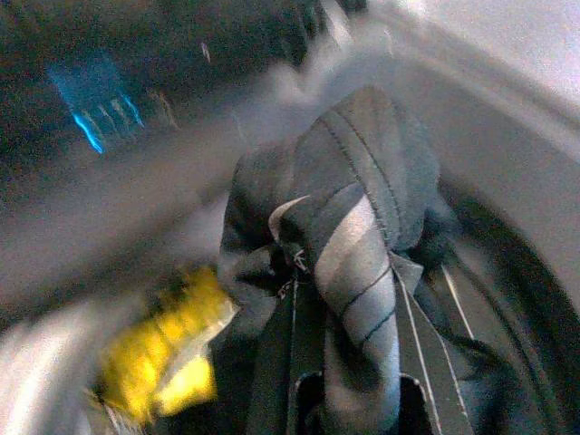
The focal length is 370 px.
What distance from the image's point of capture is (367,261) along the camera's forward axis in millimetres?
62

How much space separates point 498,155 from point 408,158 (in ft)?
0.534

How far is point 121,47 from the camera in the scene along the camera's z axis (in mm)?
190

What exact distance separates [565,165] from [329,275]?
19.3 centimetres

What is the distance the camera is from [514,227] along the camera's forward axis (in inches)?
9.04

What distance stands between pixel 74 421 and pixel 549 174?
358mm

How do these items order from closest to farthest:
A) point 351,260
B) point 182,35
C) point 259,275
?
point 351,260, point 259,275, point 182,35

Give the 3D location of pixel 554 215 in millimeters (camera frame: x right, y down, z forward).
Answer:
(147, -1, 207)

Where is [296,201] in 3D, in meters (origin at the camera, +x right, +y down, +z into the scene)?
(0.001, -0.003, 0.083)

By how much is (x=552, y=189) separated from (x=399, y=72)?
0.370ft

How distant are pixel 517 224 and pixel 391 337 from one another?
0.681ft

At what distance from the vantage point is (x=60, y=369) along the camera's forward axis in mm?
269

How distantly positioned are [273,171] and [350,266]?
4.7 cm

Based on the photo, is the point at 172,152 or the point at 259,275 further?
the point at 172,152

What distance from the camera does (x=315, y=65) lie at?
229 millimetres

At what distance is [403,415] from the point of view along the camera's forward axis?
64 mm

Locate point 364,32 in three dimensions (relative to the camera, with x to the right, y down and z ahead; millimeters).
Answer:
(45, -116, 232)

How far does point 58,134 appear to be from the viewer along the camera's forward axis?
18.9 centimetres

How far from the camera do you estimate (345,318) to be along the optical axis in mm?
63

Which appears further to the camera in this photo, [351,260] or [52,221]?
[52,221]

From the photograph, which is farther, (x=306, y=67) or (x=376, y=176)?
(x=306, y=67)

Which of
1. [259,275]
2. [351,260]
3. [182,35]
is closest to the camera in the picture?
[351,260]

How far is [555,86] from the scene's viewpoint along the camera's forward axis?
19.6cm
